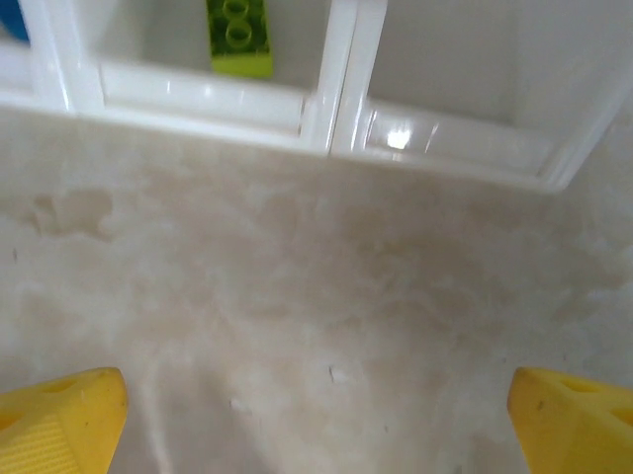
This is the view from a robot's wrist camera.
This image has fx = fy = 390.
Operator: What distance is the lime brick at (238,34) from the robot's fingertips?
Robot: 19cm
